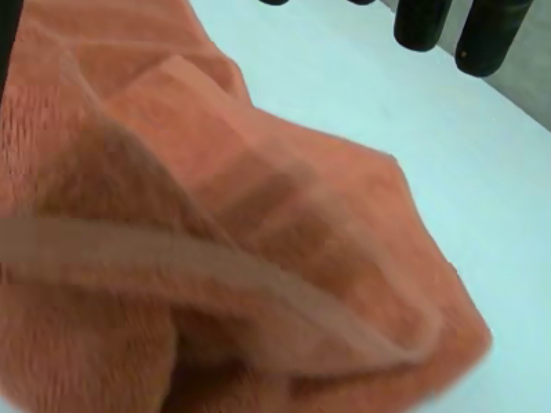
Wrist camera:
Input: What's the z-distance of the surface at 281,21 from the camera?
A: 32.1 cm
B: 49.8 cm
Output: B
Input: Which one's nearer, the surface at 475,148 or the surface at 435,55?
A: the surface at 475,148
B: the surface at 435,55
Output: A
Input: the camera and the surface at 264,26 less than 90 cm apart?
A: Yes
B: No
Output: A
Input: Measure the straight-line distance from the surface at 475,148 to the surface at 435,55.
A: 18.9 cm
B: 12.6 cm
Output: A
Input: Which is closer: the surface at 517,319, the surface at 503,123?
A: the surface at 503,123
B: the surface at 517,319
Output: B
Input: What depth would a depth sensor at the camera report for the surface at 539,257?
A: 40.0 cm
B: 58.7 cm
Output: A
